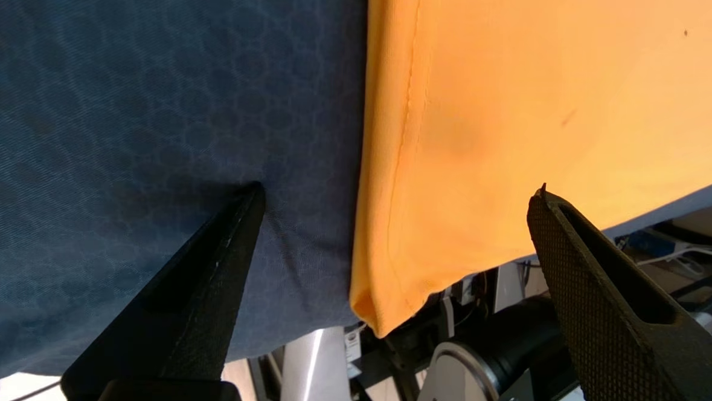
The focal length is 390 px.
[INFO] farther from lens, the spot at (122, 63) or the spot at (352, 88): The spot at (352, 88).
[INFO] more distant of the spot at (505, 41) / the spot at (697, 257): The spot at (697, 257).
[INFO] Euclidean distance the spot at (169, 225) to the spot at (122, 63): 4.0 cm.
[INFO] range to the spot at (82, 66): 8.1 cm.
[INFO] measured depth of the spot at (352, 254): 13.7 cm.
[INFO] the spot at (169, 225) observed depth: 10.2 cm.
